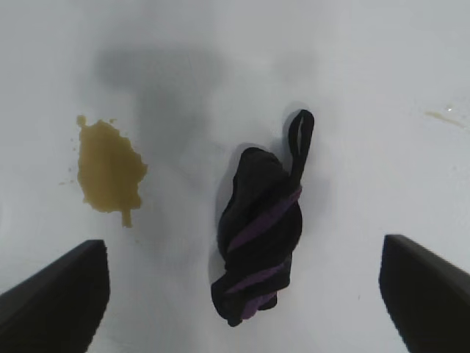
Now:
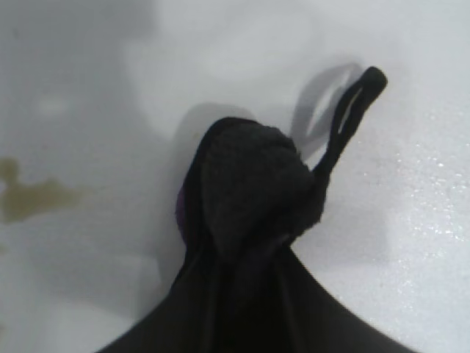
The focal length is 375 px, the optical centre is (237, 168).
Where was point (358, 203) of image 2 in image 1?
[236, 103]
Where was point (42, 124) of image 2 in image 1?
[93, 96]
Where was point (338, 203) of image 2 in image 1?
[227, 105]
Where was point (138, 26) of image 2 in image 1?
[127, 41]
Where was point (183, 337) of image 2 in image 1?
on the gripper
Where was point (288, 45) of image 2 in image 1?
[192, 33]
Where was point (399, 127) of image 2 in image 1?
[249, 60]
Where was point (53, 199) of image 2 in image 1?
[101, 130]
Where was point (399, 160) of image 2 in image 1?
[252, 77]
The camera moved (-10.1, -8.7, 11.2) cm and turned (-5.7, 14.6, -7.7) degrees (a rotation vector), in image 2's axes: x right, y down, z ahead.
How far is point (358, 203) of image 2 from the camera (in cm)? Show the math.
Match in image 1: (236, 103)
Lens distortion: small
With the camera's turn undone = (236, 103) rotated by (5.7, -14.6, 7.7) degrees = (149, 55)
Disparity in x = 149 - 358 = -209 px
Pixels from centre = 149 - 237 = -88 px
Depth = (focal length * move right - pixels from centre * move ahead) / disparity = (375 * (-10.1) - (-88) * 11.2) / (-209) = (-3787.5 - (-985.6)) / (-209) = -2801.9 / (-209) = 13.4 cm
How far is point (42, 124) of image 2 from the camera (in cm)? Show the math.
Match in image 1: (93, 96)
Lens distortion: small
With the camera's turn undone = (93, 96) rotated by (5.7, -14.6, 7.7) degrees = (-21, 13)
Disparity in y = 13 - 124 = -111 px
Pixels from centre = 13 - 168 = -155 px
Depth = (focal length * move down - pixels from centre * move ahead) / disparity = (375 * (-8.7) - (-155) * 11.2) / (-111) = (-3262.5 - (-1736)) / (-111) = -1526.5 / (-111) = 13.8 cm
